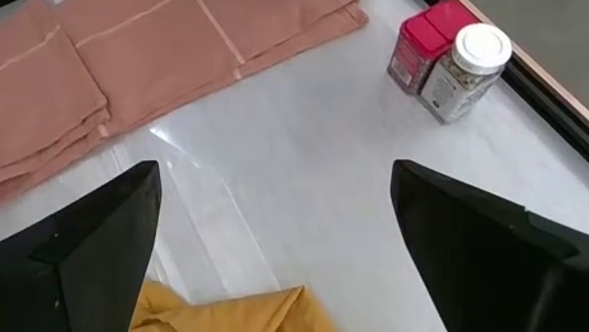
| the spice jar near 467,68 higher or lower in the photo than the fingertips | higher |
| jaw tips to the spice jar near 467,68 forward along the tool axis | 25.0 cm |
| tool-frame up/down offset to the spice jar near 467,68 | down: 3.9 cm |
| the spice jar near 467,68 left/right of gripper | right |
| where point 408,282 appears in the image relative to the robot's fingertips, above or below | below |
